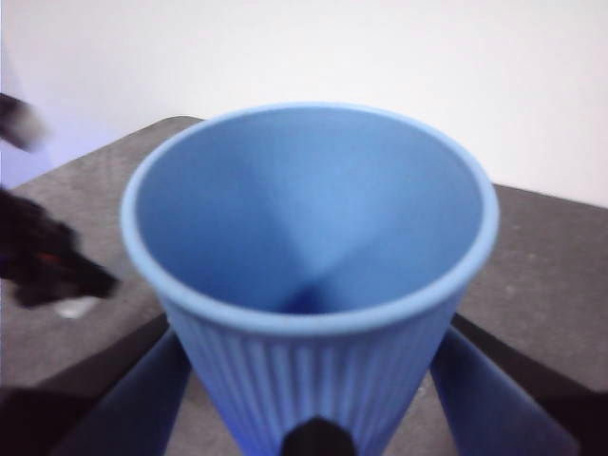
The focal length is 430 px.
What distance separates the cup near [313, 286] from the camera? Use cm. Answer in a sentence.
The range from the camera to the cup near [313, 286] is 14.8 cm.
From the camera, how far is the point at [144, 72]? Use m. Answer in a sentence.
Along the camera's viewing axis, the point at [144, 72] is 1.021 m out.
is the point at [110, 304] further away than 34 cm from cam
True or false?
True.
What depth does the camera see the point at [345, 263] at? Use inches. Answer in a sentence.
Seen from the camera, the point at [345, 263] lies at a depth of 5.4 in.
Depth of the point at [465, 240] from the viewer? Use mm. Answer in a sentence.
Relative to the camera, the point at [465, 240] sits at a depth of 84 mm.
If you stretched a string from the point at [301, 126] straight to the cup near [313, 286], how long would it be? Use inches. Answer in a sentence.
The actual distance between the point at [301, 126] and the cup near [313, 286] is close to 2.3 in.
